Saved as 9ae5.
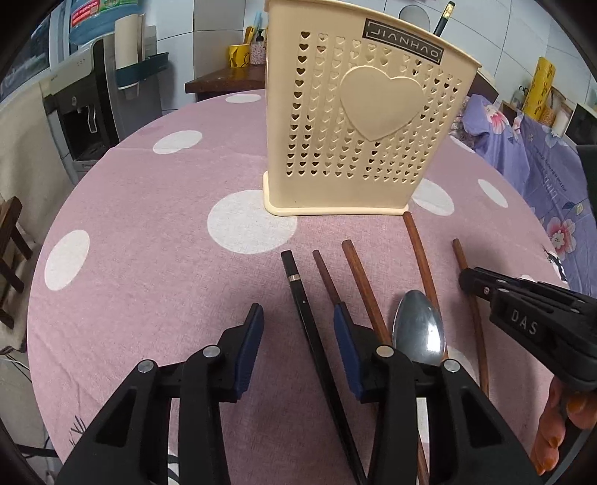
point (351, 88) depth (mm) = 99
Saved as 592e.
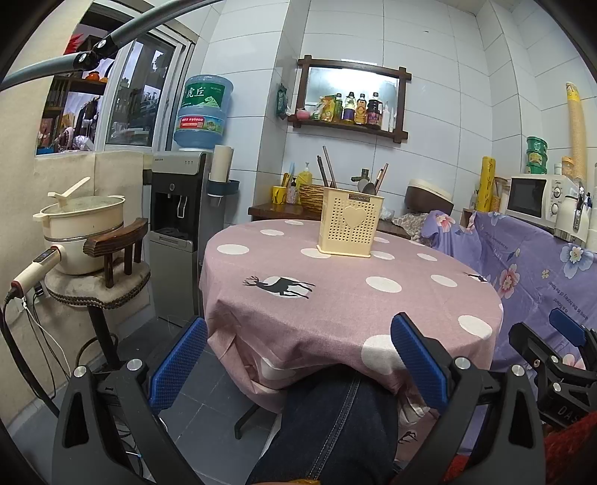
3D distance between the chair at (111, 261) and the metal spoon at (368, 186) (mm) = 653
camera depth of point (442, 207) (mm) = 1073
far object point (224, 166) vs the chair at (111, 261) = point (224, 166)
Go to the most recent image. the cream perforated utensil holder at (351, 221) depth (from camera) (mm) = 517
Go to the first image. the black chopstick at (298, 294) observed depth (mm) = 133
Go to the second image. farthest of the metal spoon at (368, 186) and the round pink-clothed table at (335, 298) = metal spoon
